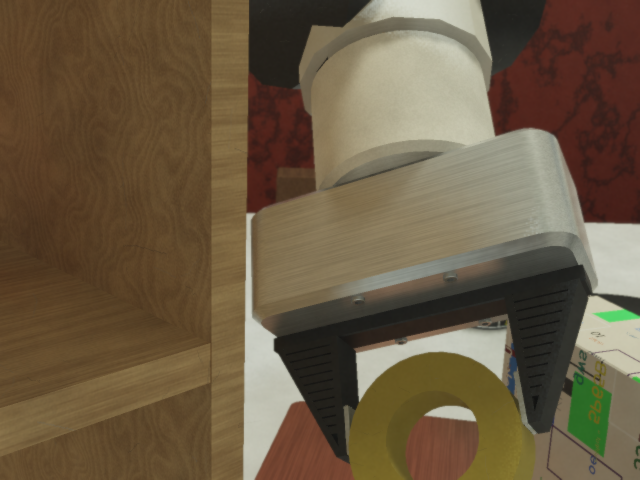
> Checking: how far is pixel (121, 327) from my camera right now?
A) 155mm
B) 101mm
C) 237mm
C)
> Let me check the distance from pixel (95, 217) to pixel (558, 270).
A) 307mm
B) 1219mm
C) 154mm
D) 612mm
C)
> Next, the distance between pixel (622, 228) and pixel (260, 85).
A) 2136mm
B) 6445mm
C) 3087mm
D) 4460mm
A)
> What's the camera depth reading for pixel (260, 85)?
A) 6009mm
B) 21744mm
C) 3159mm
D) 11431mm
C)
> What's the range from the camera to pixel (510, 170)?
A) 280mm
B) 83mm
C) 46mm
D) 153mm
A)
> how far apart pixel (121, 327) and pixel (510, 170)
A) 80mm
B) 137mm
B)
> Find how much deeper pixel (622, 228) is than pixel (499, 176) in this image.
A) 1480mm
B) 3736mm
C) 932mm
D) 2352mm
C)
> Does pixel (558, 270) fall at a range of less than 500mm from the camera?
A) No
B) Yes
B)
